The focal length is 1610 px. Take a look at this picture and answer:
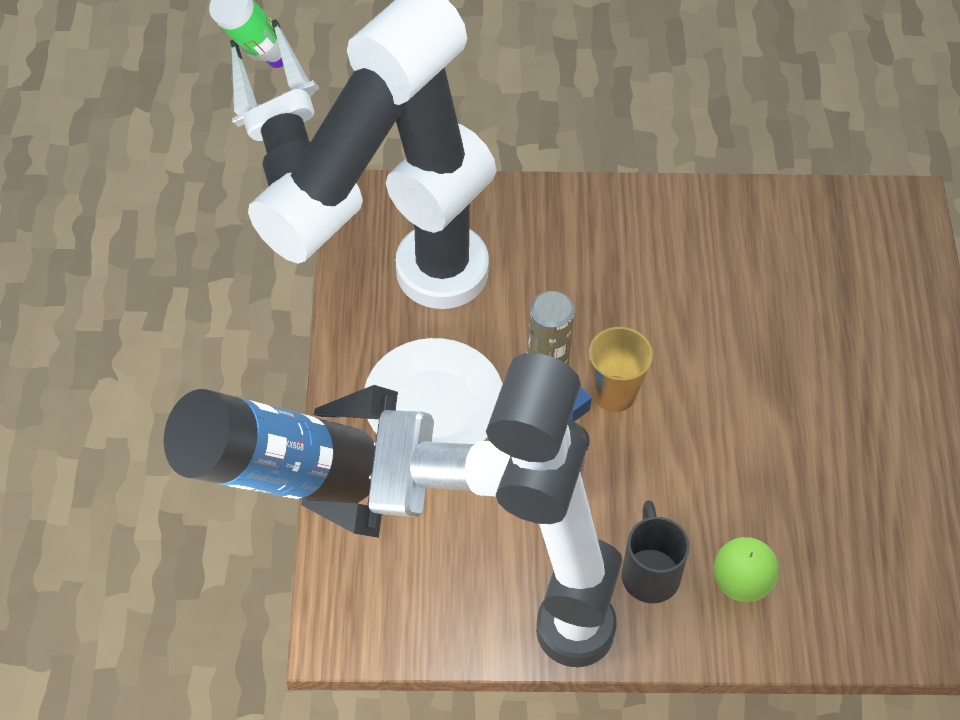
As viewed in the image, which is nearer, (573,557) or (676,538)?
(573,557)

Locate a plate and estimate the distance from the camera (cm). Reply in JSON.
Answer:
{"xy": [441, 386], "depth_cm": 201.6}

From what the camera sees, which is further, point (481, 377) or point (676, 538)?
point (481, 377)

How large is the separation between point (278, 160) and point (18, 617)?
105.7 cm

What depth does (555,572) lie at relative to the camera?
5.556ft

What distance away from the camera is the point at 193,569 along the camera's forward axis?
261.6 centimetres

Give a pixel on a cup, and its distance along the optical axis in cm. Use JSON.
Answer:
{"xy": [618, 361], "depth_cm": 200.5}

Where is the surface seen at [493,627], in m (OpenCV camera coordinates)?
(0.015, 0.306, 1.847)

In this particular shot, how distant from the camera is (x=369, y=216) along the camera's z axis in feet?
7.097

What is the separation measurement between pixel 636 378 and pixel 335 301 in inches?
16.52

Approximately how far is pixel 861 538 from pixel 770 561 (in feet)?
0.496

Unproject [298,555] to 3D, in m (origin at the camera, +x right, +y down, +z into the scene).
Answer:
(-0.213, 0.229, 1.892)

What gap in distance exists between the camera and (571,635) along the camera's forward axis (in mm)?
1792

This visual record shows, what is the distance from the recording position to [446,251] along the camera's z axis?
2.018 metres

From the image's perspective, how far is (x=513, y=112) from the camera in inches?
124.05

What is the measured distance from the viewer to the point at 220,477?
1570mm

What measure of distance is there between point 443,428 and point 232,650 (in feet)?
2.479

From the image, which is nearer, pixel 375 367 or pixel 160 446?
pixel 375 367

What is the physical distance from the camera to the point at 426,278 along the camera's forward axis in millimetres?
2066
